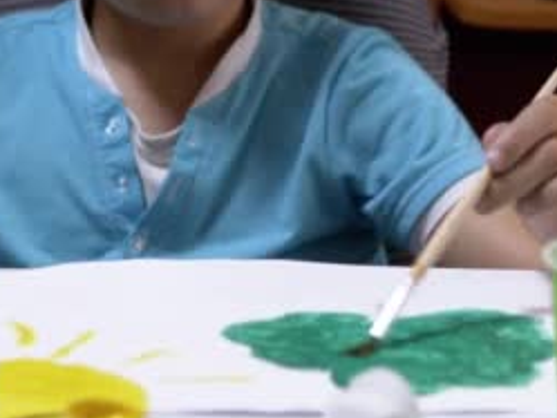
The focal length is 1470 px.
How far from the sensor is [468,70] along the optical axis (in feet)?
6.52

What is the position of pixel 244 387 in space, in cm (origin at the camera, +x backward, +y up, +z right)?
(-73, -9, -2)

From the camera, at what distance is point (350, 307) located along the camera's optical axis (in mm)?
856

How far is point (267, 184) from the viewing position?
1.17 meters

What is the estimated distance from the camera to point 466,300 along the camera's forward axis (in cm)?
87

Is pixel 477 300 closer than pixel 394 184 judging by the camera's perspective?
Yes

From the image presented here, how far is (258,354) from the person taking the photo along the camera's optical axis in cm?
78

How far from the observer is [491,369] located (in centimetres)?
76

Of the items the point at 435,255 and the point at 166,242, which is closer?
the point at 435,255

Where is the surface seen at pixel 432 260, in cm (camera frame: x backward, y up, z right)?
(-82, -3, 9)

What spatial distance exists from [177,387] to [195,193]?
43 cm

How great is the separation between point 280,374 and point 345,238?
18.1 inches

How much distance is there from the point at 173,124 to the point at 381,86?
171 millimetres

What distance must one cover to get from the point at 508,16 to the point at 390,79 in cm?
42

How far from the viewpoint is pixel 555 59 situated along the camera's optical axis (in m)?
2.02

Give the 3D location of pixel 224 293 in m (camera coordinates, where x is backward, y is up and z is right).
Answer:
(-0.88, -0.05, -0.03)

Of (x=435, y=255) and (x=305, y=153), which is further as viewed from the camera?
(x=305, y=153)

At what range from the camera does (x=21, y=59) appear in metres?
1.24

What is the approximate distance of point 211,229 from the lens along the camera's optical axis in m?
1.15

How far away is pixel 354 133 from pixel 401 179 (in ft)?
0.22

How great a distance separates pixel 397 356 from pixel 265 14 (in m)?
0.52
